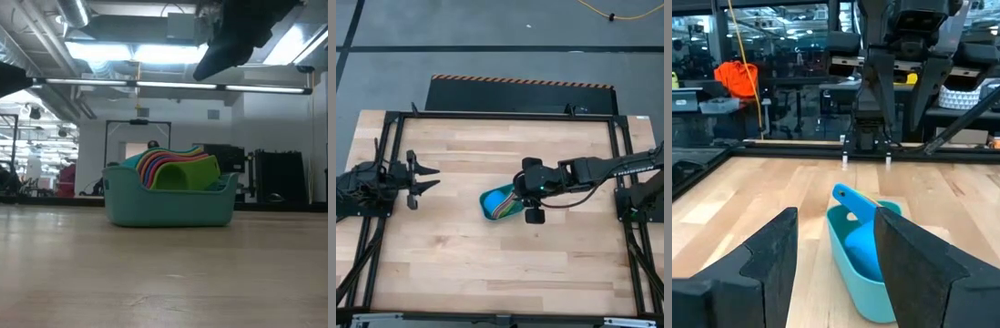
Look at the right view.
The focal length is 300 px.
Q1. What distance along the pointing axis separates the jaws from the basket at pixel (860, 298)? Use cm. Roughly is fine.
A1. It's 12 centimetres.

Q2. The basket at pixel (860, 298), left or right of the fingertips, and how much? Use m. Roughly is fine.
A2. Roughly 0.04 metres to the right.

